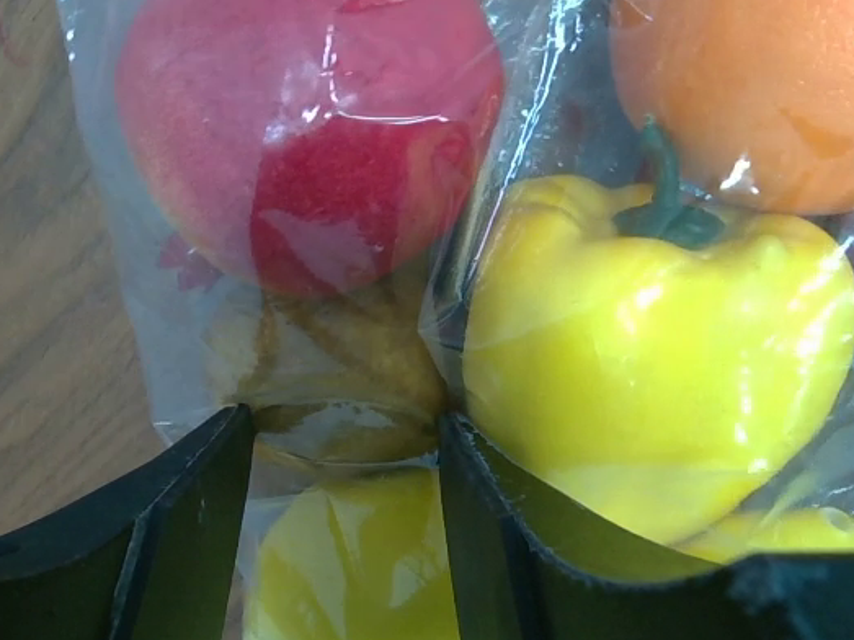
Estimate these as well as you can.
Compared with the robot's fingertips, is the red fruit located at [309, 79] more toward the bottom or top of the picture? The red fruit located at [309, 79] is closer to the top edge than the robot's fingertips.
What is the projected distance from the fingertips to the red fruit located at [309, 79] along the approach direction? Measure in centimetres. Roughly 2.6 cm.
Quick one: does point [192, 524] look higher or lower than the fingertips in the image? In the image, point [192, 524] appears lower than the fingertips.
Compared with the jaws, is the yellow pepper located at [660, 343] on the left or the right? Right, no doubt.
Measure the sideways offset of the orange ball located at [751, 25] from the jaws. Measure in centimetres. 7.5 cm right, more or less.
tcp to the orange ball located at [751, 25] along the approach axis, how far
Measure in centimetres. I'd say 3.3 cm.
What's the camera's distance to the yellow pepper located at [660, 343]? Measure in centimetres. It's 11.3 cm away.
